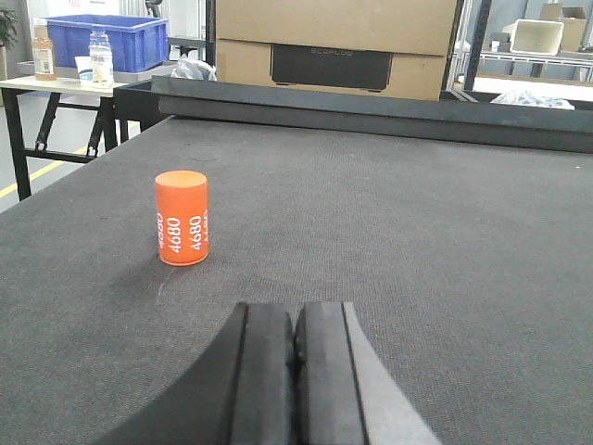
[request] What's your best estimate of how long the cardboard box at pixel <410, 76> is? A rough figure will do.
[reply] 0.46m
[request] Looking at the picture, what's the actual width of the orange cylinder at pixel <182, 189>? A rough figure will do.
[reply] 0.05m
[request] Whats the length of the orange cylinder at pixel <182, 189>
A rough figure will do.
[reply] 0.09m
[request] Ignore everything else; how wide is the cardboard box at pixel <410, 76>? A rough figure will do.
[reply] 0.08m
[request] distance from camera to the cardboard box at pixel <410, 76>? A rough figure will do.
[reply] 0.92m
